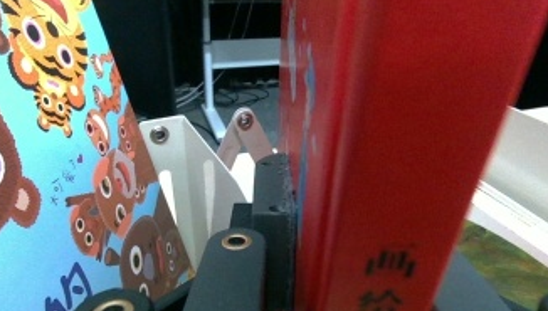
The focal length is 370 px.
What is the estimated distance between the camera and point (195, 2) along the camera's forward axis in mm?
1719

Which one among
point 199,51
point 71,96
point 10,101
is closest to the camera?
point 10,101

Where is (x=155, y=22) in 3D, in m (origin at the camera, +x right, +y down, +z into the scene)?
(-0.454, -0.509, 1.404)

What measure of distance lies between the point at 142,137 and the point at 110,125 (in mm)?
31

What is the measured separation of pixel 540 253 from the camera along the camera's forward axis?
16.2cm

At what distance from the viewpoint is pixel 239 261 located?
6.8cm

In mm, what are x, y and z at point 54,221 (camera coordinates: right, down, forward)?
(-65, 19, 107)

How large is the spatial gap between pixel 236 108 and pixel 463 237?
202.7cm

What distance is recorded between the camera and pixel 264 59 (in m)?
2.048

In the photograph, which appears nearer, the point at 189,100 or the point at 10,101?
the point at 10,101

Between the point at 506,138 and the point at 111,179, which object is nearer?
the point at 111,179

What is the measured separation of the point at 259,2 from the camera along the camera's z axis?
1.894 meters

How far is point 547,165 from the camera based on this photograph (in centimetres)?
17.2

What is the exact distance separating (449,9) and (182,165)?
178mm

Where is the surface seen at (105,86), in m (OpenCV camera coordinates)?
(-0.070, -0.028, 0.151)

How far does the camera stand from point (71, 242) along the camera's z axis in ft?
0.372

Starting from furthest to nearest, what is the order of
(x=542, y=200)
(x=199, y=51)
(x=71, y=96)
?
(x=199, y=51) > (x=542, y=200) > (x=71, y=96)

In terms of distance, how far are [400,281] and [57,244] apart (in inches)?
3.91

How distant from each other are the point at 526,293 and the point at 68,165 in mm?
205

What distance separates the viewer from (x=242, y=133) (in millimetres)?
209

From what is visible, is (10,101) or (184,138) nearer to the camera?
(10,101)

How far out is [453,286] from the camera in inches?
2.42

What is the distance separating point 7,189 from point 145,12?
146.4cm
